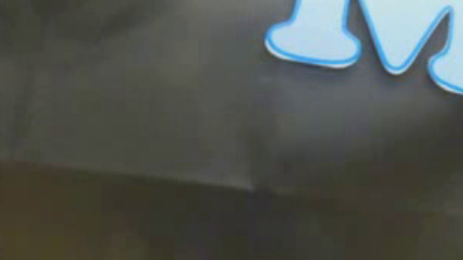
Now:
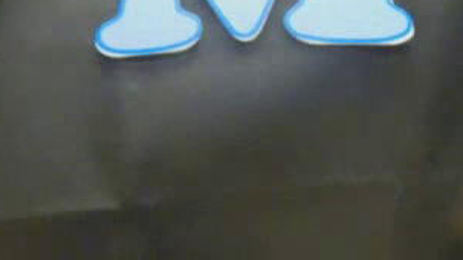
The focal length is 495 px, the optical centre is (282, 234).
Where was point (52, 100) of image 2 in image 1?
[214, 82]
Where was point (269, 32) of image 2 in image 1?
[415, 71]
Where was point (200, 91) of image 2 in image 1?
[347, 107]
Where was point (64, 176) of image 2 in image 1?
[209, 153]
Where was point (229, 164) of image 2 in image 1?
[354, 175]
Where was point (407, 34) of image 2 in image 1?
out of view
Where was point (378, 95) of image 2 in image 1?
out of view
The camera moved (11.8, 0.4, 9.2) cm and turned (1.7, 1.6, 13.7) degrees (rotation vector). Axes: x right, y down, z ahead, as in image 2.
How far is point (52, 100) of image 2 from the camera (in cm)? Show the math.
In image 1: (214, 82)
Lens distortion: too large to triangulate
Depth ≈ 52.1 cm
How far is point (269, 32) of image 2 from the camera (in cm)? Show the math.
In image 1: (415, 71)
Lens distortion: too large to triangulate
Depth ≈ 56.6 cm
